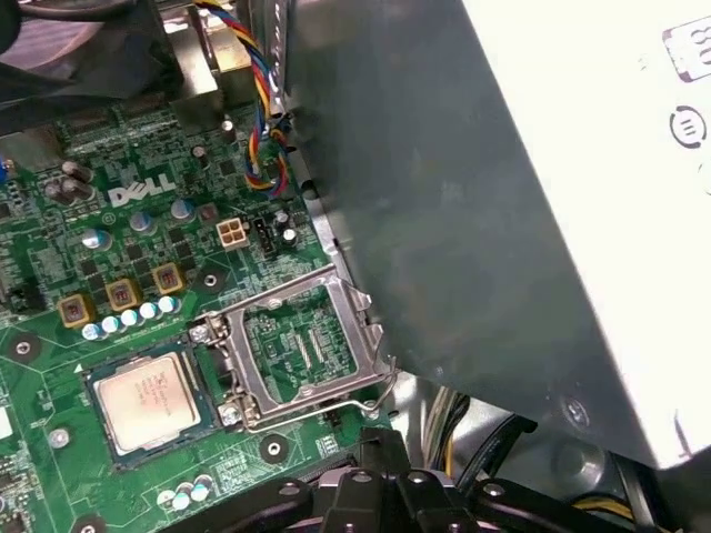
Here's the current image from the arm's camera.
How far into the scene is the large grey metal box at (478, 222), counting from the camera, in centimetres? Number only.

7.7

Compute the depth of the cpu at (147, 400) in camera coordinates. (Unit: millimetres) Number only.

171

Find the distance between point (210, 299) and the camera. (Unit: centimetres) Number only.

18.5

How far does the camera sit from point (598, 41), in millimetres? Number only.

62

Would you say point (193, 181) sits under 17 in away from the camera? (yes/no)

Yes

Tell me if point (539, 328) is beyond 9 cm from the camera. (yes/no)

No

